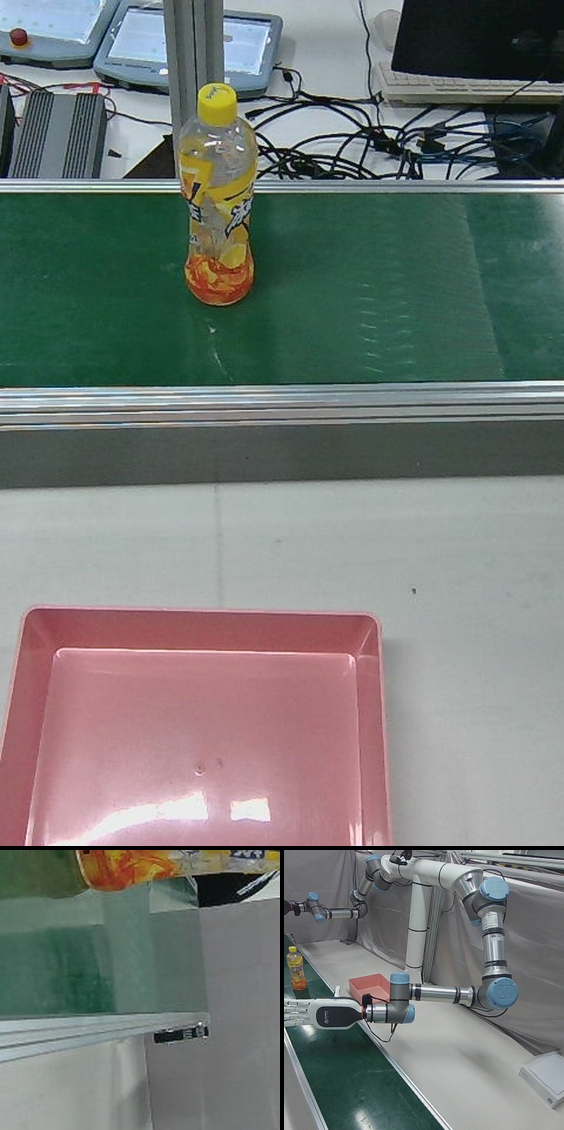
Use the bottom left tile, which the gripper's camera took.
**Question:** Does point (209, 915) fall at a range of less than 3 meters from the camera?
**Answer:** yep

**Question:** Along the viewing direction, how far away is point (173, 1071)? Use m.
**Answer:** 1.613 meters

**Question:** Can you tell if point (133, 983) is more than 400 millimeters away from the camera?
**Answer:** yep

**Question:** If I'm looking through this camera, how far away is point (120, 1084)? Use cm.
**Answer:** 135.1 centimeters

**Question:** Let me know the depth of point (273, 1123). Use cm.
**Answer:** 155.2 centimeters

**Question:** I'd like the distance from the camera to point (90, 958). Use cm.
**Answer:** 45.4 centimeters

